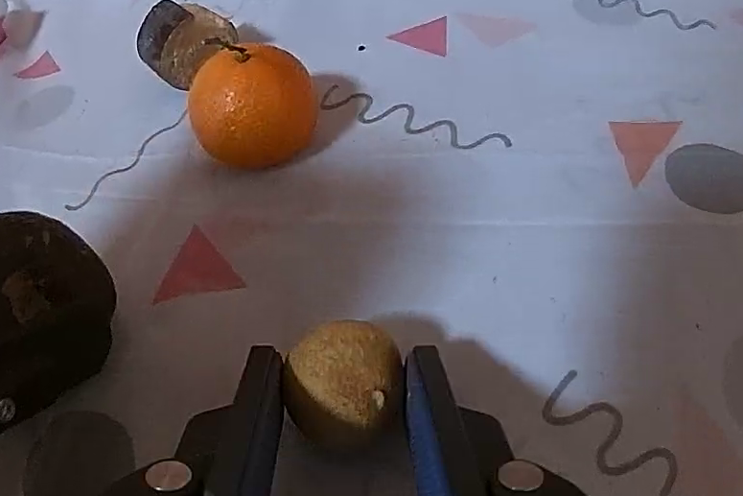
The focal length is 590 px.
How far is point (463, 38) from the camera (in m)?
0.218
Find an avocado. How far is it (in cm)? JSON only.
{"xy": [20, 280], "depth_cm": 12.6}
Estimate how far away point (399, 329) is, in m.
0.139
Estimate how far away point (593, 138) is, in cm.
17.1
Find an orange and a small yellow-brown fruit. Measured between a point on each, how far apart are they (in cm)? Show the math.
Orange: pixel (252, 106), depth ≈ 16.8 cm
Small yellow-brown fruit: pixel (343, 381), depth ≈ 11.0 cm
Gap across the image ≈ 6.8 cm
Depth gap = 16.8 - 11.0 = 5.8 cm
Distance = √(gap across the image² + depth gap²) = √(6.8² + 5.8²) = 8.9 cm
